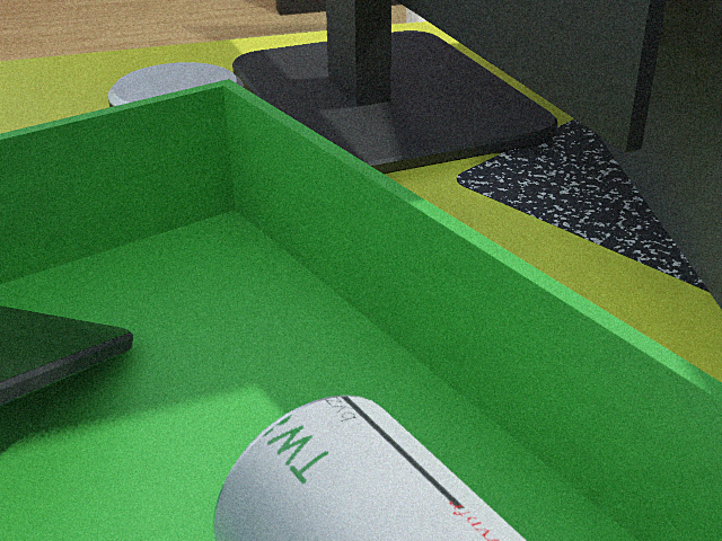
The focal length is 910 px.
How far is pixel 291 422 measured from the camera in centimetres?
26.1

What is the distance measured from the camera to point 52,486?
33.0cm

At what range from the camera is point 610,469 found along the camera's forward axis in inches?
12.06

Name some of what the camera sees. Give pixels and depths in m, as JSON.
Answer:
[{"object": "monitor", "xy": [455, 91], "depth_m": 0.629}]

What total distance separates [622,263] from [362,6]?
23.7 cm

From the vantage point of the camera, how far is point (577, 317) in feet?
0.97

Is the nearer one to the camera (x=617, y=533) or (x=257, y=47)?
(x=617, y=533)

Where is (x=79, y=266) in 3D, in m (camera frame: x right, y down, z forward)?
(-0.140, -0.002, 0.456)

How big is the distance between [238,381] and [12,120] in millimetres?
340

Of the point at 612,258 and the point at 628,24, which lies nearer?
the point at 628,24

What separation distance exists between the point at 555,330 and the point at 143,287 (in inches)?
8.47

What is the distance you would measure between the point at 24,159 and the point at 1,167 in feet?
0.04

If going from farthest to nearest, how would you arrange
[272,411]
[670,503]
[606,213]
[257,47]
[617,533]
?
1. [257,47]
2. [606,213]
3. [272,411]
4. [617,533]
5. [670,503]

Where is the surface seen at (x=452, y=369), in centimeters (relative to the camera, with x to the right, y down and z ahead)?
(3.7, 4.0, 36.9)

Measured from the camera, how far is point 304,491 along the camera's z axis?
0.24m

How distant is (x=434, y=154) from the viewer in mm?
550

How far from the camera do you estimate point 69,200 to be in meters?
0.44

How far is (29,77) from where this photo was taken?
2.265 ft
